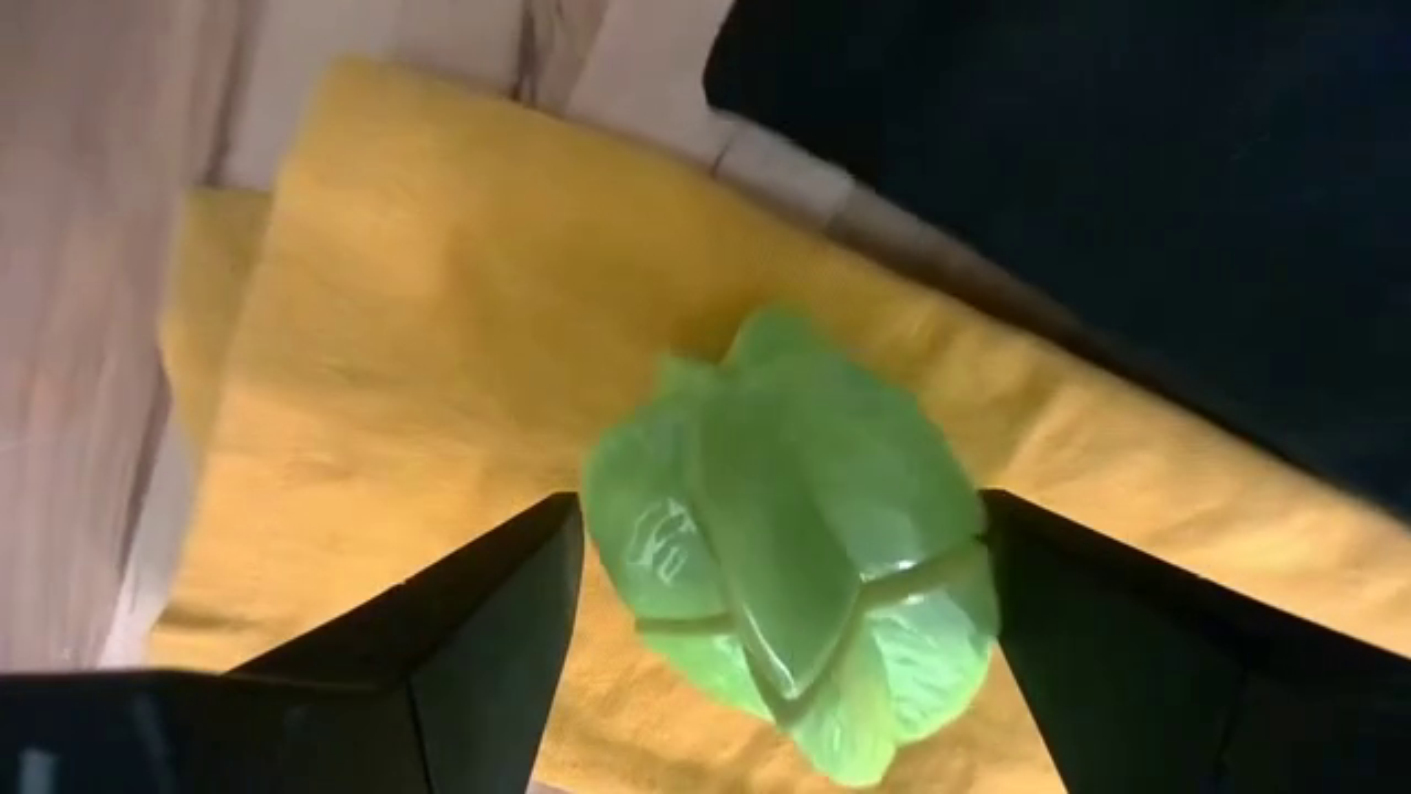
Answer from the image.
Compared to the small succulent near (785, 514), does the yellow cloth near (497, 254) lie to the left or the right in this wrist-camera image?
Left
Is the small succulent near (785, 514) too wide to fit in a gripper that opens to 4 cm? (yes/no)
Yes
